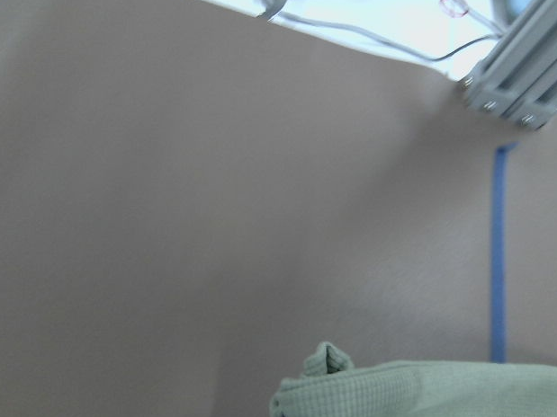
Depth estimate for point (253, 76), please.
approximately 11.5 inches
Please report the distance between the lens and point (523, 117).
approximately 12.3 inches
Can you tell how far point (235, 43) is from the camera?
approximately 11.9 inches
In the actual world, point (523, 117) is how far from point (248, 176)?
approximately 8.5 inches
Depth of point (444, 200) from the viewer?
approximately 10.7 inches
